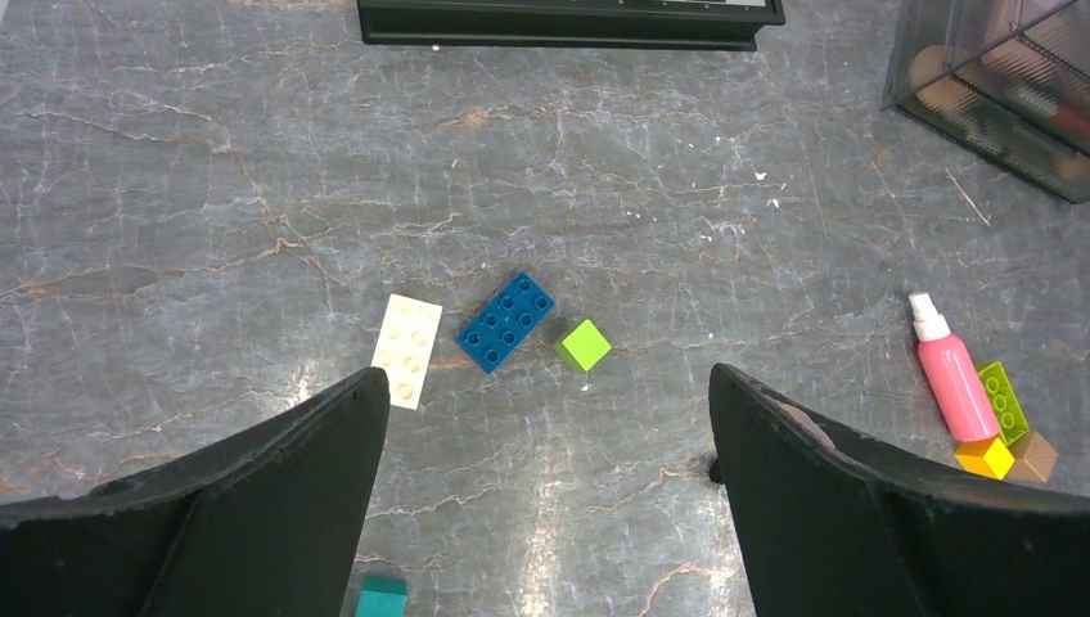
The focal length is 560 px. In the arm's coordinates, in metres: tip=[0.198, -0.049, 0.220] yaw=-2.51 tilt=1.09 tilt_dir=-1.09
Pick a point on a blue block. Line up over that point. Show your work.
Blue block: at (519, 305)
Spot straight below the gripper: (454, 399)
Gap right in the image ≈ 0.040 m
Gap up in the image ≈ 0.061 m
Image right, in the arm's axes = (cos(yaw), sin(yaw)) = (cos(-2.51), sin(-2.51)) = (-0.807, -0.590)
Image up, in the arm's axes = (-sin(yaw), cos(yaw)) = (0.590, -0.807)
Move = gap right × image right + gap up × image up = 0.040 × (-0.807, -0.590) + 0.061 × (0.590, -0.807) = (0.004, -0.073) m
Target = tip + move = (0.198, -0.049) + (0.004, -0.073) = (0.202, -0.122) m
Distance to move = √(0.004² + (-0.073)²) = 0.073 m
Lined up already (within 0.02 m)? 0.073 ≥ 0.02, so no
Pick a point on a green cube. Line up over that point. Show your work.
Green cube: at (580, 346)
Spot straight below the gripper: (454, 399)
Gap right in the image ≈ 0.076 m
Gap up in the image ≈ 0.034 m
Image right, in the arm's axes = (cos(yaw), sin(yaw)) = (cos(-2.51), sin(-2.51)) = (-0.807, -0.590)
Image up, in the arm's axes = (-sin(yaw), cos(yaw)) = (0.590, -0.807)
Move = gap right × image right + gap up × image up = 0.076 × (-0.807, -0.590) + 0.034 × (0.590, -0.807) = (-0.041, -0.072) m
Target = tip + move = (0.198, -0.049) + (-0.041, -0.072) = (0.157, -0.121) m
Distance to move = √((-0.041)² + (-0.072)²) = 0.083 m
Lined up already (within 0.02 m)? 0.083 ≥ 0.02, so no
